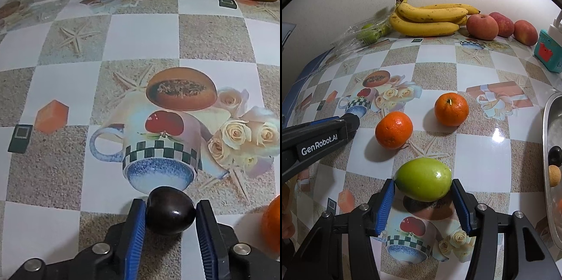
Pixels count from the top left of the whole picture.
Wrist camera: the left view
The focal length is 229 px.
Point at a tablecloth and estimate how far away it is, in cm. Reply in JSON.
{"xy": [142, 40], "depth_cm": 18.8}
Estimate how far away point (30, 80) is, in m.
0.175
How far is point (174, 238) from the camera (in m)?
0.135
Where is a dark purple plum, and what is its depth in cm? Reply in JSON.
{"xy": [170, 211], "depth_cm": 11.6}
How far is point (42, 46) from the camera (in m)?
0.187
